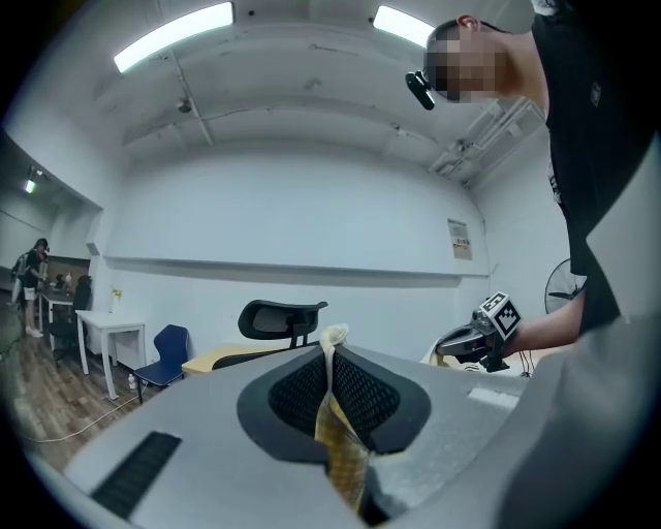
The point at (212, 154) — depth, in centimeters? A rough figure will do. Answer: about 147 centimeters
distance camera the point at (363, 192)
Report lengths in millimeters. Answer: about 1607 millimeters
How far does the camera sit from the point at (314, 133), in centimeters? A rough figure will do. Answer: about 158 centimeters
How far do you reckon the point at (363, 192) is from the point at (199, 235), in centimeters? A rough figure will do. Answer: about 176 centimeters
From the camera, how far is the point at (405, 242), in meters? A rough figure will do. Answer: about 1.57 meters
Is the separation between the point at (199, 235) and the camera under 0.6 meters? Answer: no
